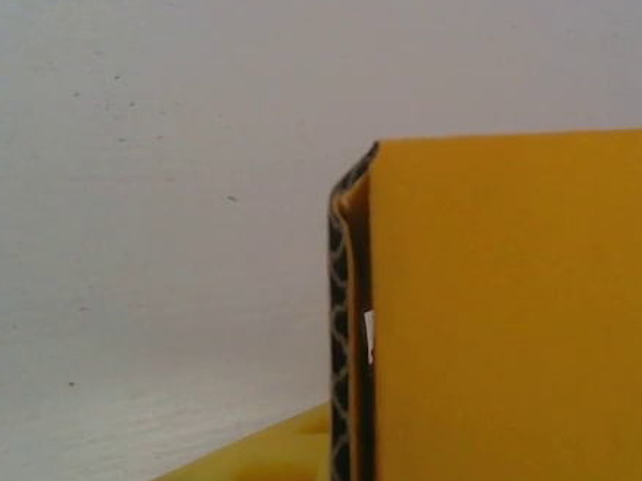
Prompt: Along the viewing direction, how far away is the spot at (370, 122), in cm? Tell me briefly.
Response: Depth: 20.5 centimeters.

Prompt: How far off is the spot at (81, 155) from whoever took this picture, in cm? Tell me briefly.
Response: It's about 16.7 centimeters away.

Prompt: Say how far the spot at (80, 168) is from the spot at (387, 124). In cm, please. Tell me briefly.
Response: Close to 10.3 centimeters.

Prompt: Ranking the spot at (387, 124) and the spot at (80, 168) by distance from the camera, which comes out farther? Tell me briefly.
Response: The spot at (387, 124) is farther.

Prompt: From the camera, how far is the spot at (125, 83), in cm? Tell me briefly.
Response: About 17.6 centimeters from the camera.

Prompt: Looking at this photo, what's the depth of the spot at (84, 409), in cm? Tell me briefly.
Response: Somewhere near 15.4 centimeters.

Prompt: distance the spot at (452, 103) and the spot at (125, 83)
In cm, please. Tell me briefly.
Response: approx 11.9 centimeters

